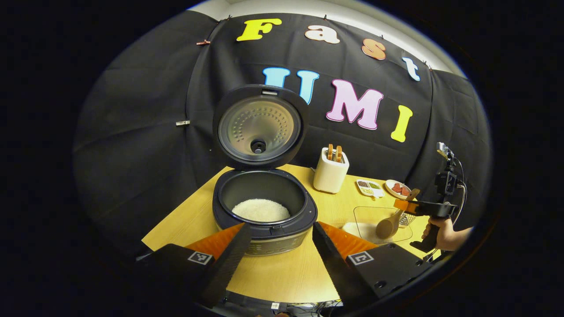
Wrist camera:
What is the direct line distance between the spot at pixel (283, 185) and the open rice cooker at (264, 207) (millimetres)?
They're about 93mm apart.

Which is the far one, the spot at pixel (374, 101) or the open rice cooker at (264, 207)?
The spot at pixel (374, 101).

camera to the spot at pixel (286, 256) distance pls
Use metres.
Maybe 0.281m.

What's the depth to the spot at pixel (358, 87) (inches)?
Estimated at 26.3in.

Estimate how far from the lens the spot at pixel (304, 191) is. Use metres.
It's 0.333m away.

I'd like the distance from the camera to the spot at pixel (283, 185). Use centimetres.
39.3cm from the camera.

